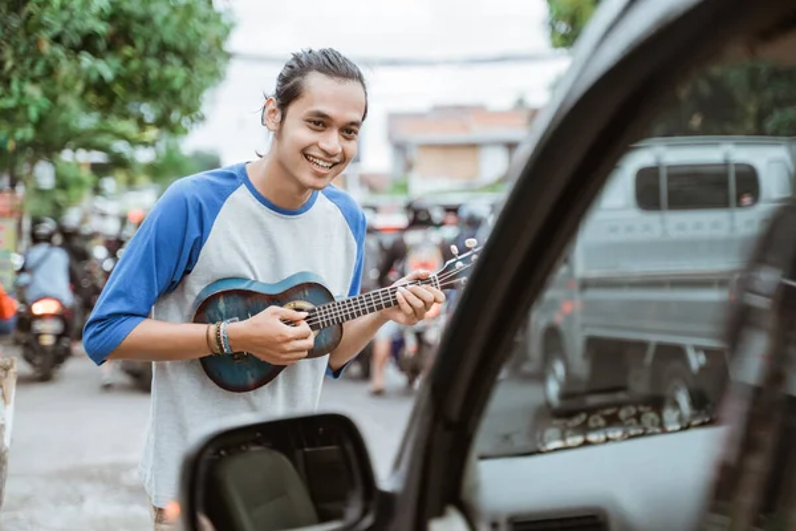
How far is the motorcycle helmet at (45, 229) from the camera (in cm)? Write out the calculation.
Opposite edges: (31, 229), (57, 229)
Actual size: about 29.2 cm
Size in the image = 57 - 31 = 26 px
Focal length: about 1100 px
Distance = focal length * actual size / size in the image = 1100 * 29.2 / 26 = 1235.4 cm
